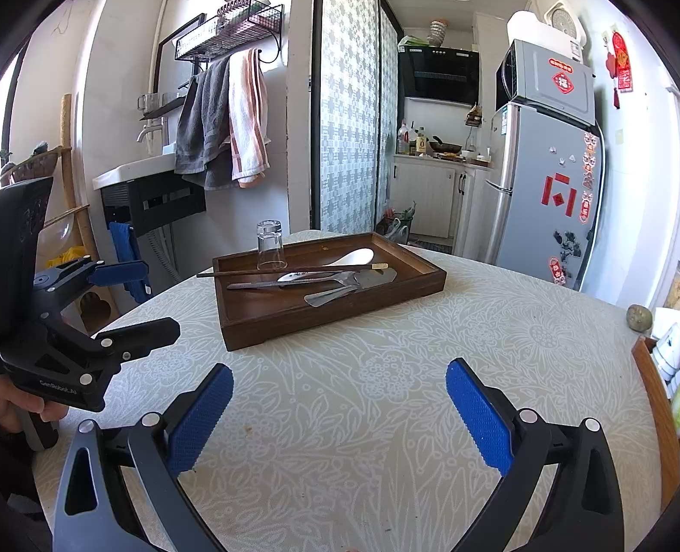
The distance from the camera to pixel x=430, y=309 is 12 inches.
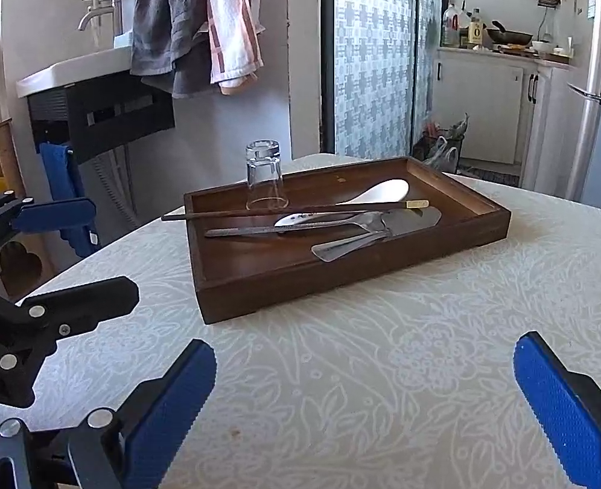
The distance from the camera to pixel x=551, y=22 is 65 inches.
